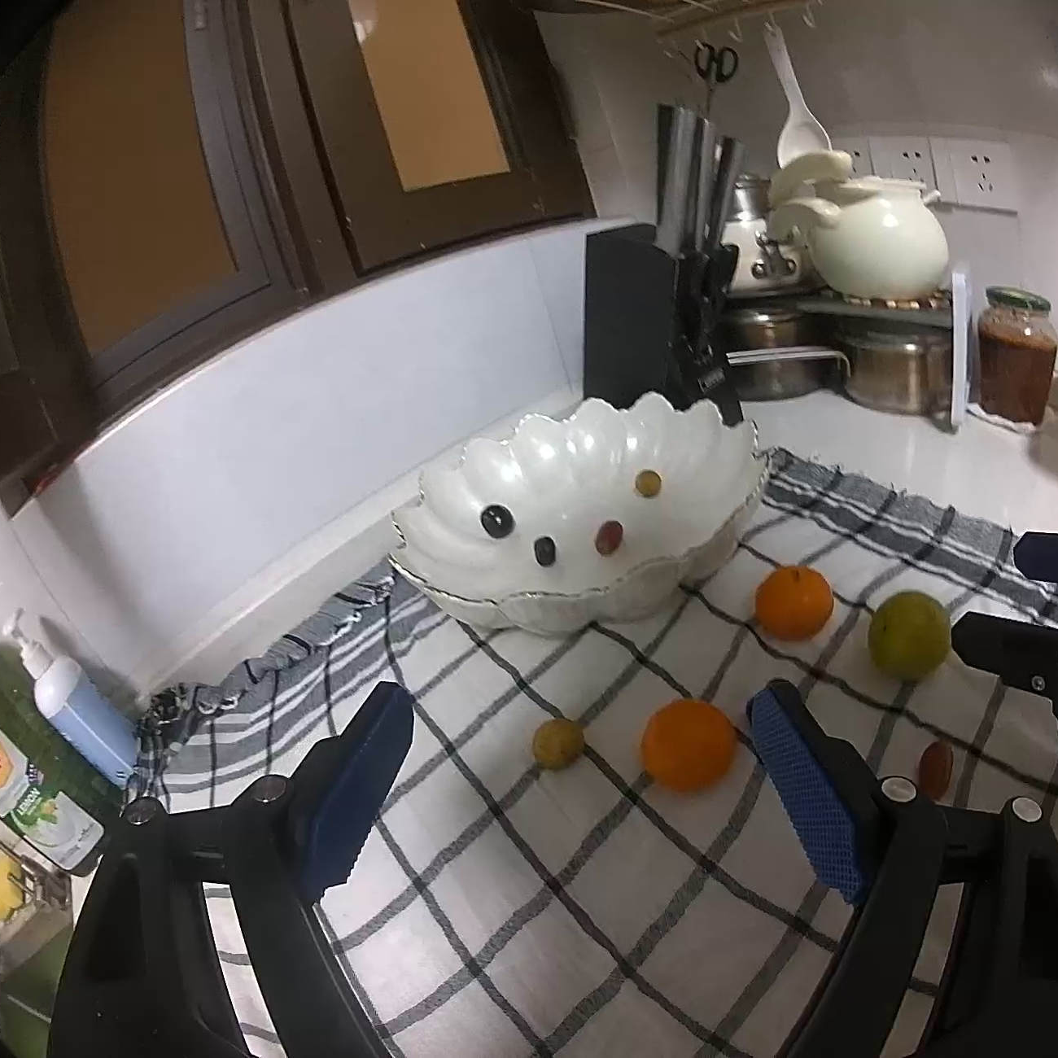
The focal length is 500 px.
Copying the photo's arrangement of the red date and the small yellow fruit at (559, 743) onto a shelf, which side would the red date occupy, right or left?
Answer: Right.
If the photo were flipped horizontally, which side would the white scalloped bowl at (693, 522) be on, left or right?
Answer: Left.
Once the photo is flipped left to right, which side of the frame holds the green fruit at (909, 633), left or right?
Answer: Left.
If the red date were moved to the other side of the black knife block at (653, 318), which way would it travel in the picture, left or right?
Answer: Left.
